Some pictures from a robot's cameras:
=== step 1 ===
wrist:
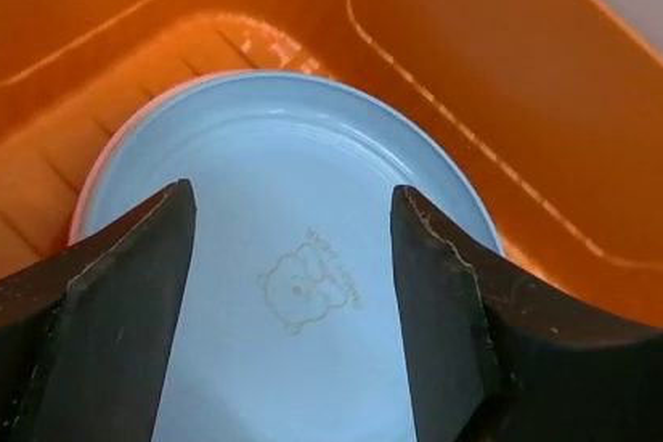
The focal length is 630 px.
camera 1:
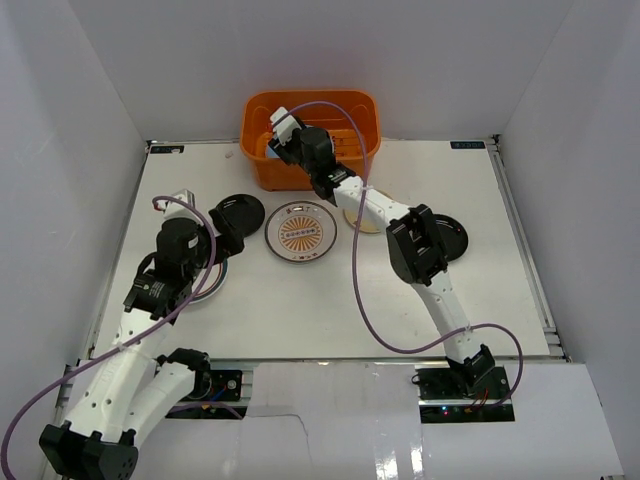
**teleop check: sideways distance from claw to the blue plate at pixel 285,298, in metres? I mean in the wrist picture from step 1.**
0.008 m left.

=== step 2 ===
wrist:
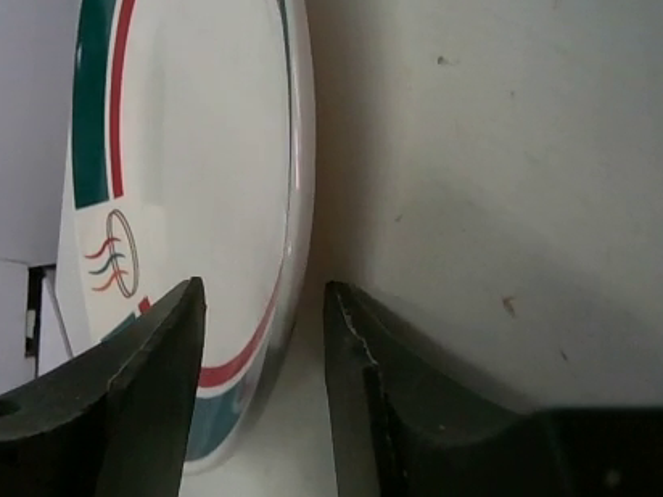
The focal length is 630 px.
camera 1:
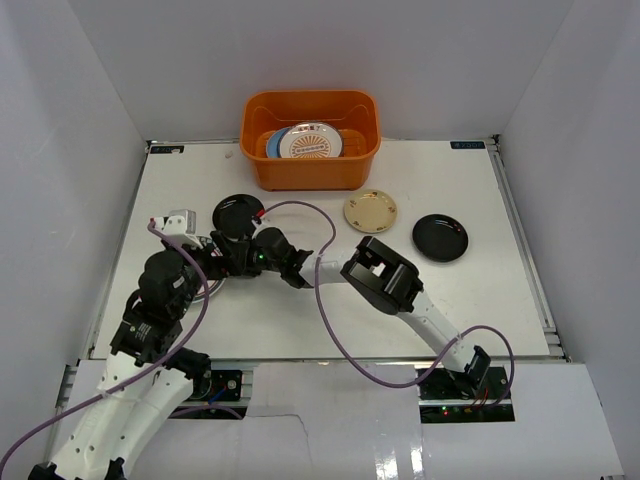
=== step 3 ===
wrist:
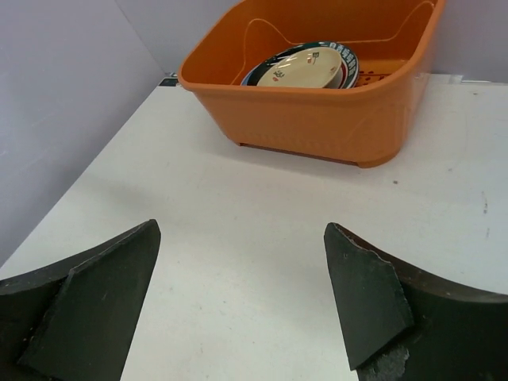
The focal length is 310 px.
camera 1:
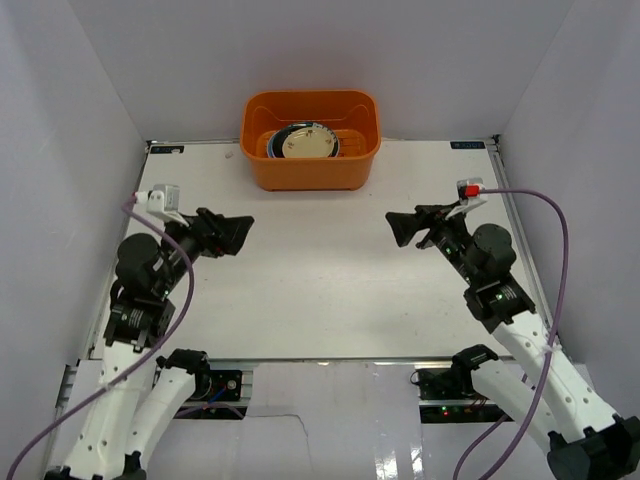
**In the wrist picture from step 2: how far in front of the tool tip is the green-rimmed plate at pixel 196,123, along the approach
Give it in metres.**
0.075 m.

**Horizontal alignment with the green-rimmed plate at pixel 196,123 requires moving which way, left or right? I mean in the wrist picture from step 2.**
Left.

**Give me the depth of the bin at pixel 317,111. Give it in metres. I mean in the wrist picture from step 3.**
0.400 m.

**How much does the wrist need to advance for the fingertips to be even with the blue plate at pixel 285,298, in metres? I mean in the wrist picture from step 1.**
0.034 m.

